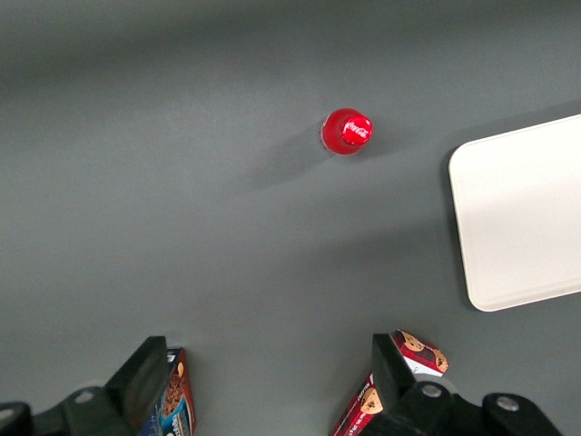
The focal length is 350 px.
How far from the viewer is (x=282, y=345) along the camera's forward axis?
52.3 centimetres

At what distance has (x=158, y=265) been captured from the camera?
0.49m

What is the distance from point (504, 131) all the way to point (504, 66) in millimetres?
82

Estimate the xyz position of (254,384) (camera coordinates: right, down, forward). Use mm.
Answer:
(-59, 247, 536)

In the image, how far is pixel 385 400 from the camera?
0.12 m

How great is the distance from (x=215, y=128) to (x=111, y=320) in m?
0.31

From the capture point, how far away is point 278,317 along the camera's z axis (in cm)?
51.3

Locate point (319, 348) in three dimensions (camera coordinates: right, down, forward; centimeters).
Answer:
(3.9, 18.8, 52.5)

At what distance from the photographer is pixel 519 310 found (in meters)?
0.52

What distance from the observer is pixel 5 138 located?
0.45 m

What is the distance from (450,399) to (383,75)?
0.43m

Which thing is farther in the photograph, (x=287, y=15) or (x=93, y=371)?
(x=93, y=371)

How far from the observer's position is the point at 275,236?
0.49 m

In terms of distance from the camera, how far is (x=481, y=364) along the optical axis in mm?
540

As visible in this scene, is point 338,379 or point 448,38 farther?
point 338,379

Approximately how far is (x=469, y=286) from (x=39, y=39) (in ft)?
2.15

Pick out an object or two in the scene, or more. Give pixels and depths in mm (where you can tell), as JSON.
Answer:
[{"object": "tray", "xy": [526, 209], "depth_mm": 493}, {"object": "cookie box", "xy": [175, 401]}]
